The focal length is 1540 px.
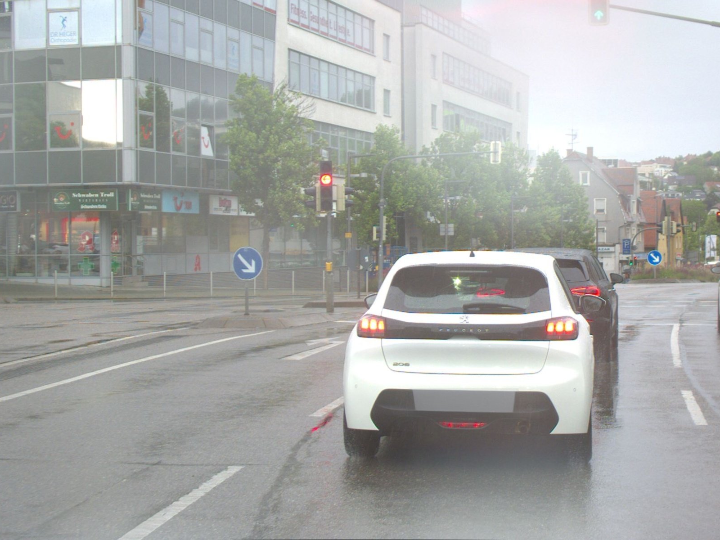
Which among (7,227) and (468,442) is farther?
(7,227)

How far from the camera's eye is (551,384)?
32.3 feet

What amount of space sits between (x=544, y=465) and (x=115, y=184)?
5716cm

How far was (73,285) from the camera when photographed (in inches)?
2129

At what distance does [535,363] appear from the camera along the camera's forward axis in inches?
389

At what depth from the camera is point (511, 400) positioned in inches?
384

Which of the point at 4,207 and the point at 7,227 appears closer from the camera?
the point at 4,207

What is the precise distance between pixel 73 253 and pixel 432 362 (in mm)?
58162

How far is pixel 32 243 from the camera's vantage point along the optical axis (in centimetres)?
7944

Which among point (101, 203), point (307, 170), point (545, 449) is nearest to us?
point (545, 449)

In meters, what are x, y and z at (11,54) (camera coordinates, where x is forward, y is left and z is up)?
(65.39, 14.80, 9.08)

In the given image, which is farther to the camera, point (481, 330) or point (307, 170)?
point (307, 170)

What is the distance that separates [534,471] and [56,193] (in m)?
59.9

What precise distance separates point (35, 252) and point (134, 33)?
10.9 metres

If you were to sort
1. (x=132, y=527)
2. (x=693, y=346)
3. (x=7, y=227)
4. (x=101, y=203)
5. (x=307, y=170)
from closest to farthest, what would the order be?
(x=132, y=527) < (x=693, y=346) < (x=101, y=203) < (x=307, y=170) < (x=7, y=227)

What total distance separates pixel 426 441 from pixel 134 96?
180ft

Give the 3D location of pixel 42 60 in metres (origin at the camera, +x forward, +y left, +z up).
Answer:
(64.98, 13.41, 8.79)

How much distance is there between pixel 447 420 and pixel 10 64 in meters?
58.9

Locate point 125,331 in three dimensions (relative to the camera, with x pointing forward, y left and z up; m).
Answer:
(24.62, 3.75, -0.97)

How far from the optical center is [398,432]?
9.95 metres

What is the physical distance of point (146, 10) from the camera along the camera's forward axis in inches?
2505

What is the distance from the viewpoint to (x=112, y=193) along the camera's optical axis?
211ft

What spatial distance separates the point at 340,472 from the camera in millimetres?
9996
